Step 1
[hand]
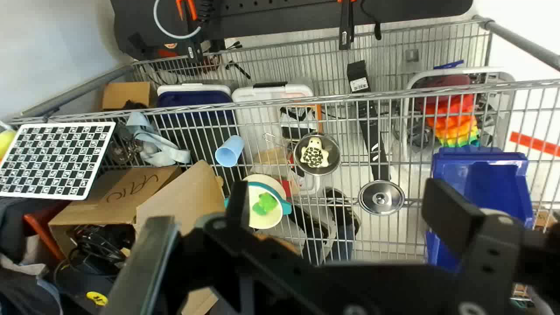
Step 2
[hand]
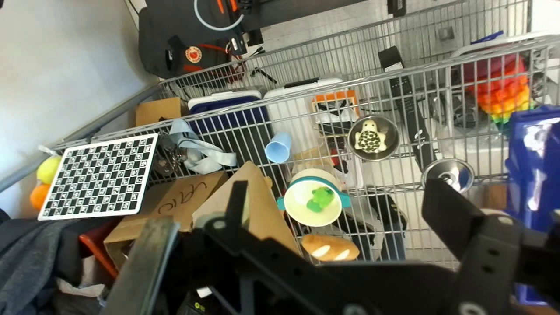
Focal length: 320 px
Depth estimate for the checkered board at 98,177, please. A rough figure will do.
roughly 78 cm
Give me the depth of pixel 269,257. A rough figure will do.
roughly 9 cm
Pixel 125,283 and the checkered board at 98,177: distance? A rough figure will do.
roughly 80 cm
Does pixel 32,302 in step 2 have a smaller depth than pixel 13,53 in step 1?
yes
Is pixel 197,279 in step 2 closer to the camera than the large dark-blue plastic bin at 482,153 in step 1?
yes
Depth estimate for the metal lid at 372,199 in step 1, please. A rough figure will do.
roughly 71 cm
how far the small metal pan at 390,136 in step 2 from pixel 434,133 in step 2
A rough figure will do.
roughly 58 cm
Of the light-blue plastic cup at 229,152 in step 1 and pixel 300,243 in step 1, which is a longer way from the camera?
pixel 300,243 in step 1
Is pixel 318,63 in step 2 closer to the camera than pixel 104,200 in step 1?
no
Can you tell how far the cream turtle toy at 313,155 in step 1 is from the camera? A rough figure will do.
roughly 66 cm
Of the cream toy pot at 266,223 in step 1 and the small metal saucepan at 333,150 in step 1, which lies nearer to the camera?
the small metal saucepan
